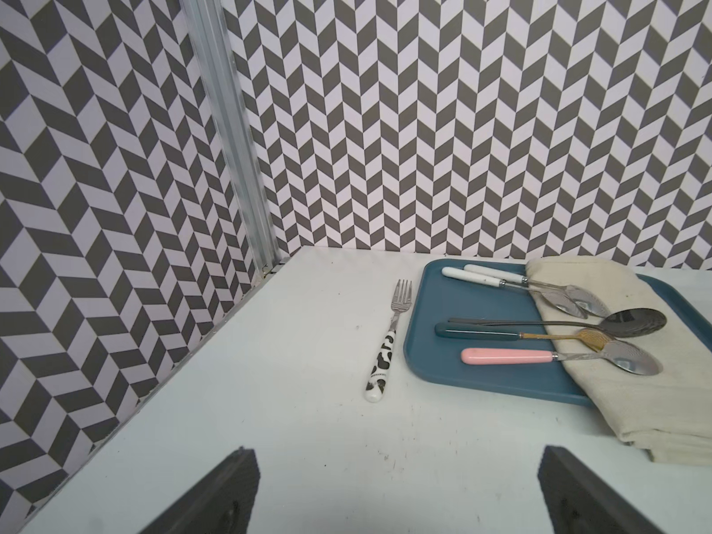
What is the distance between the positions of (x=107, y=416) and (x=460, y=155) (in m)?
0.531

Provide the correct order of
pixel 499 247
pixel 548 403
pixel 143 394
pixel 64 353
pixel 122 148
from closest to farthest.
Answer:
1. pixel 548 403
2. pixel 64 353
3. pixel 122 148
4. pixel 143 394
5. pixel 499 247

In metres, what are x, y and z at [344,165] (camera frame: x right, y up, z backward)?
(-0.016, 0.153, -0.488)

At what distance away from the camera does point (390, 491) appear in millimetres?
199

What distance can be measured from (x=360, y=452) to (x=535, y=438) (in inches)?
5.31

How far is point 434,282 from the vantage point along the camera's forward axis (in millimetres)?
428

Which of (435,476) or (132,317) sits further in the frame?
(132,317)

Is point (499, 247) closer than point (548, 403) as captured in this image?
No

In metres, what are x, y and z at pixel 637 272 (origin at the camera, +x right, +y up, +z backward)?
(0.434, -0.008, -0.438)

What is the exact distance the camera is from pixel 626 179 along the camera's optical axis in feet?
1.357

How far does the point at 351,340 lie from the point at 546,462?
0.256 meters

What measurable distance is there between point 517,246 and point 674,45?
281 millimetres

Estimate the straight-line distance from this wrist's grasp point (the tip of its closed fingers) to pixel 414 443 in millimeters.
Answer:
158

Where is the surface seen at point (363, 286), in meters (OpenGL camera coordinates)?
(0.013, -0.027, -0.428)

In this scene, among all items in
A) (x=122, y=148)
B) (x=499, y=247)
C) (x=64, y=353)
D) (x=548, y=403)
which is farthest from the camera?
(x=499, y=247)

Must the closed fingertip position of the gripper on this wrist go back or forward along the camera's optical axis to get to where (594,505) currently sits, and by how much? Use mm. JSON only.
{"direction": "back", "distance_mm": 34}

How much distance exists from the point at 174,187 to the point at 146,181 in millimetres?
39

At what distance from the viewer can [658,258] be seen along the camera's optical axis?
1.452ft

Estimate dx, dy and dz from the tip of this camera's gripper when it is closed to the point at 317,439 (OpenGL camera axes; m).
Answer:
(-0.034, -0.075, -0.141)

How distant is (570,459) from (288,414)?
0.742 feet

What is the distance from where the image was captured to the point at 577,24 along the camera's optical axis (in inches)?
14.02

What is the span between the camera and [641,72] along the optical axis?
0.361m

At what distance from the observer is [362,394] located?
0.884 ft

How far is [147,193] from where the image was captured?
35.4 cm

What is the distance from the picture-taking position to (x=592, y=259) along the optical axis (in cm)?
42.0

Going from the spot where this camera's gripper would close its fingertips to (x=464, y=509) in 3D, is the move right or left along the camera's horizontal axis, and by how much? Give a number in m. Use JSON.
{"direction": "right", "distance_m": 0.065}

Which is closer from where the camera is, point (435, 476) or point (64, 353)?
point (435, 476)
